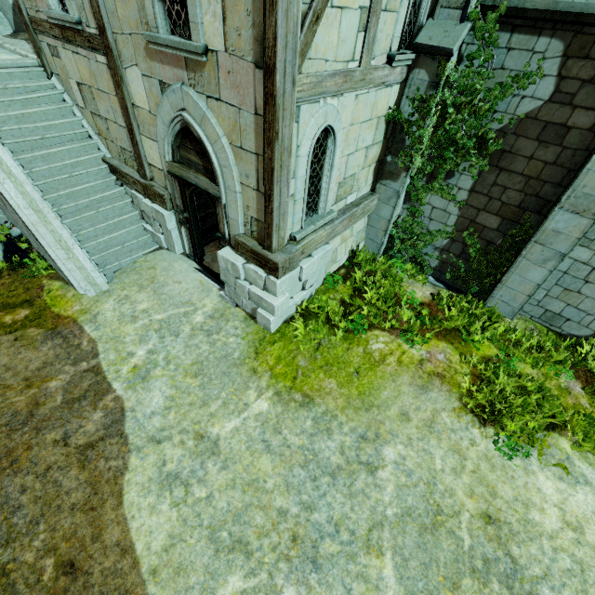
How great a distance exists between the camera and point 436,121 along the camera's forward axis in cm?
675

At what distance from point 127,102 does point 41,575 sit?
318 inches

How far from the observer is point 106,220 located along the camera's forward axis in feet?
26.1

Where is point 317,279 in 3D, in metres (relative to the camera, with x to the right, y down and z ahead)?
(0.49, -0.45, 7.32)

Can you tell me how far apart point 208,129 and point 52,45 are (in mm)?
5858

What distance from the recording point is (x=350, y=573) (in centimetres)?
405

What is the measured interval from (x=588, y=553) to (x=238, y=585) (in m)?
4.94

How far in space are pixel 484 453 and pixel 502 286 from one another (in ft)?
12.8

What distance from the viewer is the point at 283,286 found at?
603 centimetres

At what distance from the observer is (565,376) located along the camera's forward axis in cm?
607

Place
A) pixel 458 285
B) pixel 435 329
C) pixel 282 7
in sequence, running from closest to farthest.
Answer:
pixel 282 7
pixel 435 329
pixel 458 285

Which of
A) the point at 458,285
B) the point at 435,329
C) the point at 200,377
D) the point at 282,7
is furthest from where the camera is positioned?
the point at 458,285

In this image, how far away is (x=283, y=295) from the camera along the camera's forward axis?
243 inches

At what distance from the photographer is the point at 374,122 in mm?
6453

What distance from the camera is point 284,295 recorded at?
6160 millimetres

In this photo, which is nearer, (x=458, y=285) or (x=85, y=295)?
(x=85, y=295)

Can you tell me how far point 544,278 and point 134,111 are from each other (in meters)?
9.61

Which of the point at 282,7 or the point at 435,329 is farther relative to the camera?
the point at 435,329

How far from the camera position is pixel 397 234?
844 cm

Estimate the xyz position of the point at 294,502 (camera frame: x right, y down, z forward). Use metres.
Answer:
(-0.05, 3.15, 4.57)

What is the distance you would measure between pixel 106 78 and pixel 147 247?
386cm

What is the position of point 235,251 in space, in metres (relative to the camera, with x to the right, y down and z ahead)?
(-1.31, -0.98, 6.32)

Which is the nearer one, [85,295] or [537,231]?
[537,231]
